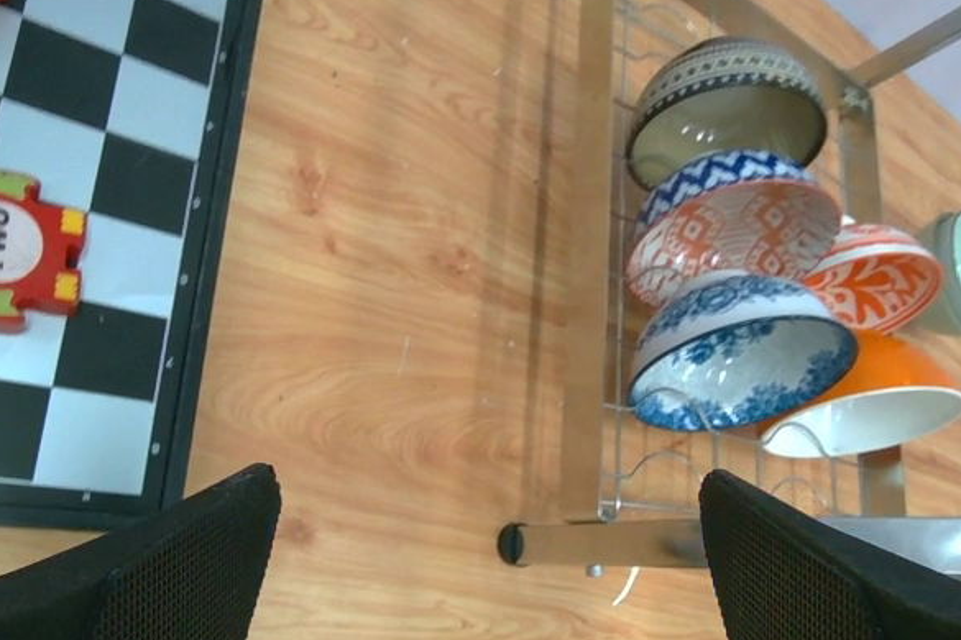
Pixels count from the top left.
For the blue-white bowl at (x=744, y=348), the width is 0.114 metres.
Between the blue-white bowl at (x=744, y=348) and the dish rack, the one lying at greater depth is the dish rack.
